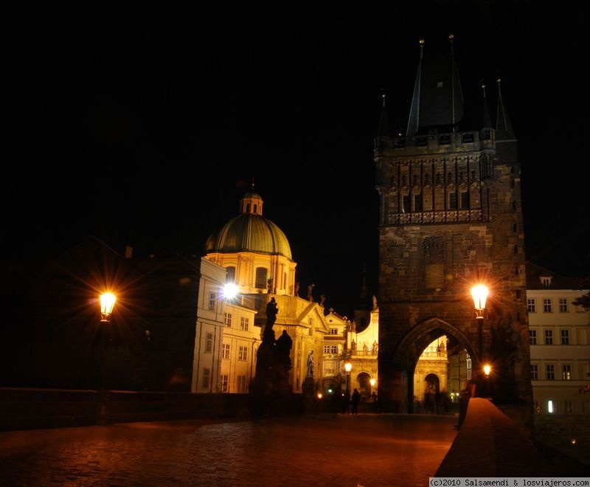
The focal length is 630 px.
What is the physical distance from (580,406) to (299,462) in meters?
48.7

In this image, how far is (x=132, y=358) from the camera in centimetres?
4694

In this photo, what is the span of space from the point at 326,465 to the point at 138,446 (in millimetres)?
3540

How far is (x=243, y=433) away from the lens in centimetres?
1510

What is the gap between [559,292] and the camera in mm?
54000

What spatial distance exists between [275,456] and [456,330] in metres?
31.6

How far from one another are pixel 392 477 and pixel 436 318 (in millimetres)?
33065

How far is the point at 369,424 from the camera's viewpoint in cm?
2247

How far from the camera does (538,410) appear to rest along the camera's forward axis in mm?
52062

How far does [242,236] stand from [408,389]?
3638cm

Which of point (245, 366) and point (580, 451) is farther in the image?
point (245, 366)

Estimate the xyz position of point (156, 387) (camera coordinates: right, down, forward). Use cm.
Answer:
(-1024, 1063, 4669)

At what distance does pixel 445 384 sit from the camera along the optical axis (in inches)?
2736

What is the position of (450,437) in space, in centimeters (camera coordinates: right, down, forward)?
(422, 526, 1714)

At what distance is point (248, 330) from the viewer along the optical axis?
206 feet

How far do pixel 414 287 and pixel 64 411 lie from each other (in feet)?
98.1

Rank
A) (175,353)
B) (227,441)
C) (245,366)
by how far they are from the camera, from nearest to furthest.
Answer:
(227,441) → (175,353) → (245,366)

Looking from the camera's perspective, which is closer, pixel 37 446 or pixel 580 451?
pixel 37 446

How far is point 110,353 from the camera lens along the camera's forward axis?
42156mm

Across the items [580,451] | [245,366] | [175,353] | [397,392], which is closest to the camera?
[580,451]

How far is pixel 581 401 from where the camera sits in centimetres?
5131

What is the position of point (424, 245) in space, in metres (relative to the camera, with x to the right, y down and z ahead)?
(8.60, 0.12, 41.88)
